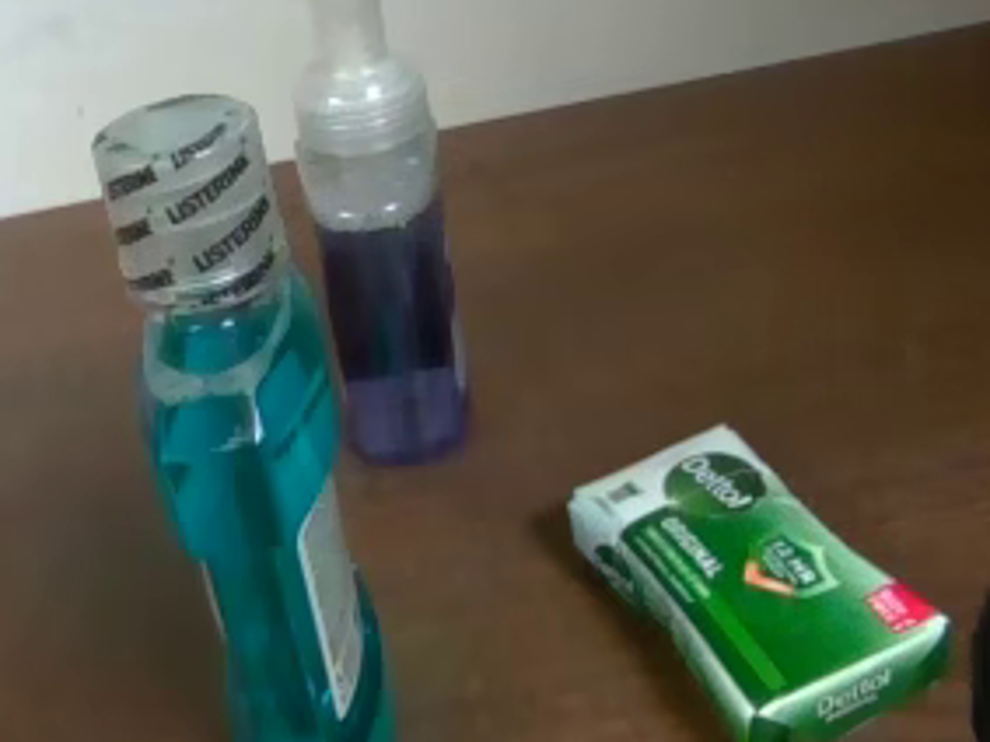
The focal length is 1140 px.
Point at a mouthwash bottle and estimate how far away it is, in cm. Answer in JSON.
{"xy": [243, 407], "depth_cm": 21.3}
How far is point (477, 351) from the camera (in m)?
0.440
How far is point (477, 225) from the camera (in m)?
0.529
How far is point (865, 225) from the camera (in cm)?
47.5
